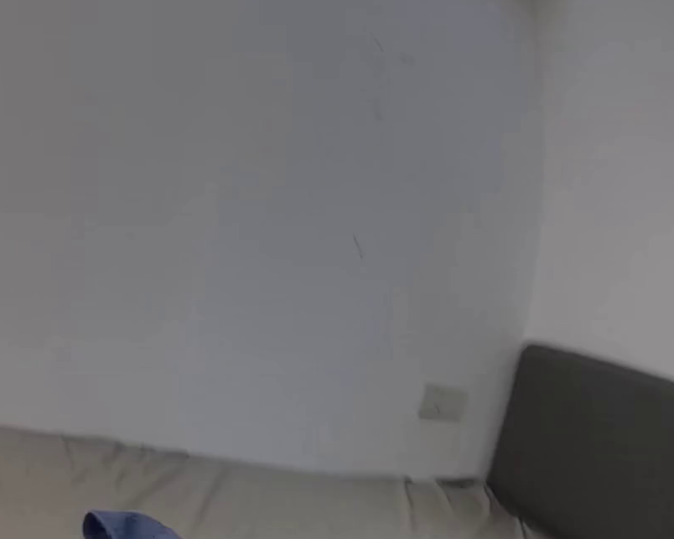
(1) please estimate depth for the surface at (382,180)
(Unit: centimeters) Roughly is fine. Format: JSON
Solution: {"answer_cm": 138}
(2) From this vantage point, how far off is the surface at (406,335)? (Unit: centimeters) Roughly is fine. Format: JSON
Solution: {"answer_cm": 138}
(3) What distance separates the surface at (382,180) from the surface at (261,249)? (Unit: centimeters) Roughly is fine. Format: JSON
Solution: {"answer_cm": 41}
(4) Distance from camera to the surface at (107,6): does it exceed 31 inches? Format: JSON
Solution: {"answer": true}
